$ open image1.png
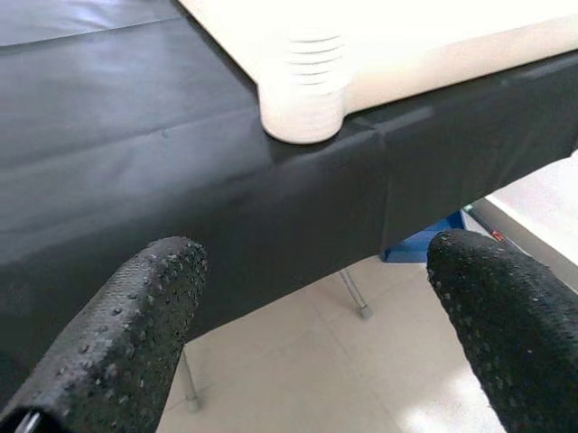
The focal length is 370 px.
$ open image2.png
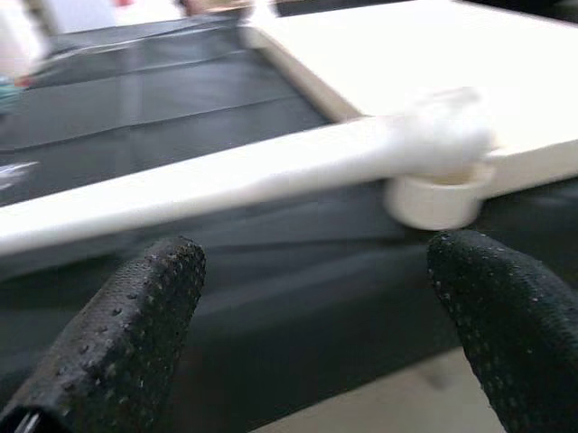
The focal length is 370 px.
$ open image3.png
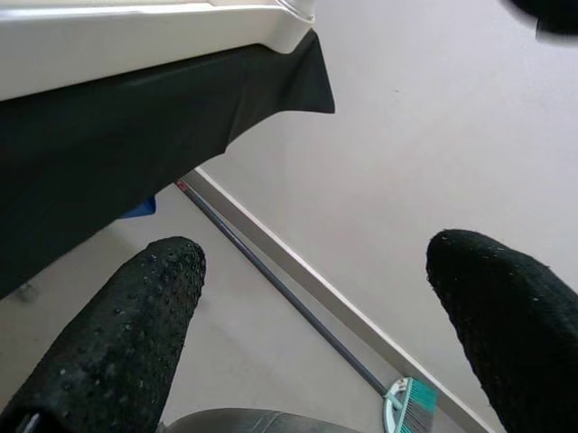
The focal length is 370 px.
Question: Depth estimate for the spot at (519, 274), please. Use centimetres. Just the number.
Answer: 7.2

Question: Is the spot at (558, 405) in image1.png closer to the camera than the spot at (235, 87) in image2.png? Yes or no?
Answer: Yes.

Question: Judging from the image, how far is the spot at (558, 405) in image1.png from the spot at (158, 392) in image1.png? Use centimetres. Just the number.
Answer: 6.8

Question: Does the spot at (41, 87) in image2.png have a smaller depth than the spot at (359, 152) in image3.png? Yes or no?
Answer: Yes.

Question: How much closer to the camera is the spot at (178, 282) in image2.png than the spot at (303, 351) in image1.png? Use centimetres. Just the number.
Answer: 76.5

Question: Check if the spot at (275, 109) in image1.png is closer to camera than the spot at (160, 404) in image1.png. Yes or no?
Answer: No.

